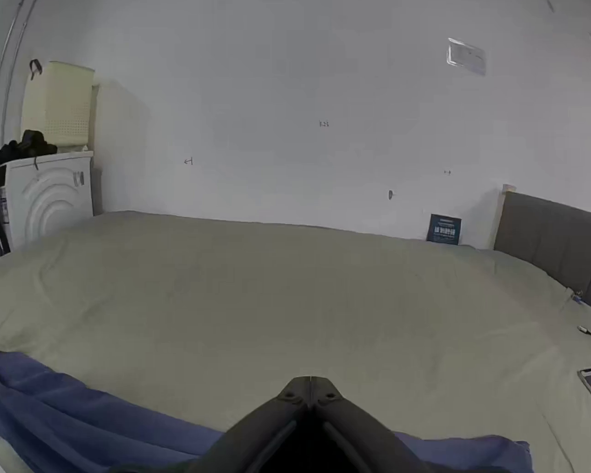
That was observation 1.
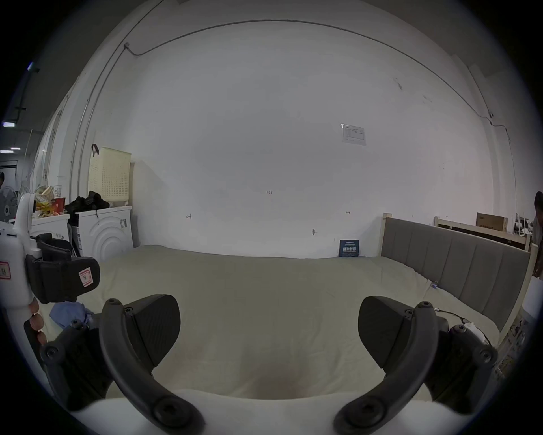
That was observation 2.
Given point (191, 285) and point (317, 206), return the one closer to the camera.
point (191, 285)

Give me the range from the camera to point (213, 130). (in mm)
1104 mm

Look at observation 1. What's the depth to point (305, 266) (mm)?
658 mm

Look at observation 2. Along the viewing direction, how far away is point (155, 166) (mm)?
1144 mm

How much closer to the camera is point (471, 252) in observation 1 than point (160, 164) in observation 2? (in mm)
197 mm

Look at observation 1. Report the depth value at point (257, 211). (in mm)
1226 mm

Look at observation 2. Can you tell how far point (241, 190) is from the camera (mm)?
1146 mm

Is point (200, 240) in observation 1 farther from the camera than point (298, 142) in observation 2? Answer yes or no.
no

